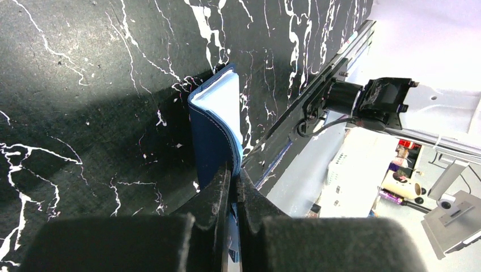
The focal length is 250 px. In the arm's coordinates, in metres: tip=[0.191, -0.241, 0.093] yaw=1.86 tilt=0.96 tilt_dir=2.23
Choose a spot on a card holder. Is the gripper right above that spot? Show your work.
Card holder: at (211, 127)
Where the gripper would land: (208, 155)
Offset right in the picture ≈ 0.006 m
Offset up in the picture ≈ 0.018 m
Picture right, in the arm's axes = (cos(yaw), sin(yaw)) = (cos(1.86), sin(1.86)) = (-0.285, 0.958)
Picture up, in the arm's axes = (-sin(yaw), cos(yaw)) = (-0.958, -0.285)
Move = offset right · picture right + offset up · picture up = 0.006 · (-0.285, 0.958) + 0.018 · (-0.958, -0.285) = (-0.019, 0.001) m
New position = tip + move = (0.191, -0.241) + (-0.019, 0.001) = (0.172, -0.240) m
Distance to move = √((-0.019)² + 0.001²) = 0.019 m
Lined up (within 0.02 m)? 0.019 < 0.02, so yes
